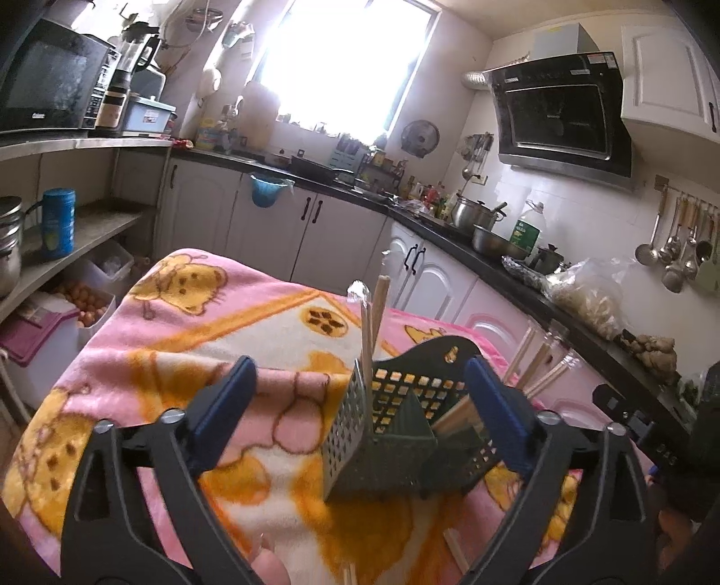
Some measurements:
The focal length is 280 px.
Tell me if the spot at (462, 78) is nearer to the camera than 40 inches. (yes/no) no
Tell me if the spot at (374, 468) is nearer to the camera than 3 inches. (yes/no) no
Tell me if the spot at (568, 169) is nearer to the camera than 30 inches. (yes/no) no
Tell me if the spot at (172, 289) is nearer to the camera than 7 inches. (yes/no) no
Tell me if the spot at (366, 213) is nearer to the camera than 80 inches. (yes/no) yes
